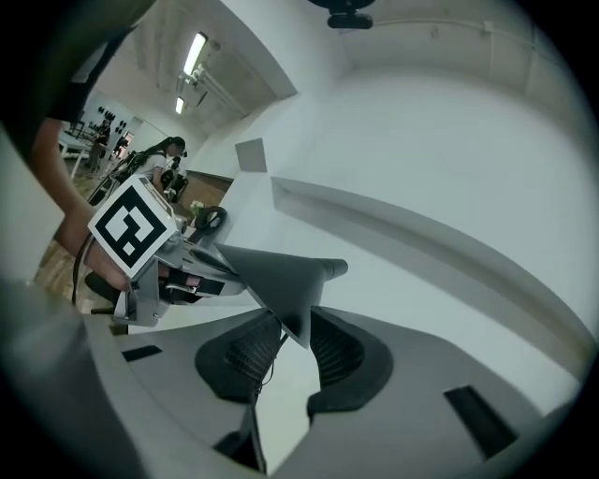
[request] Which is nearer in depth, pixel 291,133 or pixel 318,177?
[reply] pixel 318,177
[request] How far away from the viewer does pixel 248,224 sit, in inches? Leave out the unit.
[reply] 33.0
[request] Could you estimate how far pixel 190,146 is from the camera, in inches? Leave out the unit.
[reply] 165.4
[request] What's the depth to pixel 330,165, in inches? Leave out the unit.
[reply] 23.9
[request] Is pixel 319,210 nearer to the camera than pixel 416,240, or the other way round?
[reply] pixel 416,240
